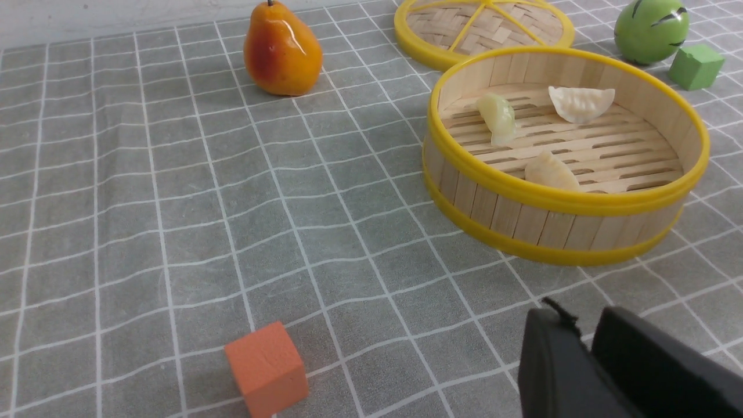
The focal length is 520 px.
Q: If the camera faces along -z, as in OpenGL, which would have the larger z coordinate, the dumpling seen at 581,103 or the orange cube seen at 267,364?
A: the orange cube
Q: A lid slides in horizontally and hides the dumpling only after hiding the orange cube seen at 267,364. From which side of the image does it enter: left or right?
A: left
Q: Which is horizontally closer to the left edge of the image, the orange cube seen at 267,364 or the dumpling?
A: the orange cube
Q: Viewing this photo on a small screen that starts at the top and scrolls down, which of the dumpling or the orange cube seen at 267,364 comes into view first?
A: the dumpling
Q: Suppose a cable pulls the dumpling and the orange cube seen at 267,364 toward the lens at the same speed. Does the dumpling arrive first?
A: no
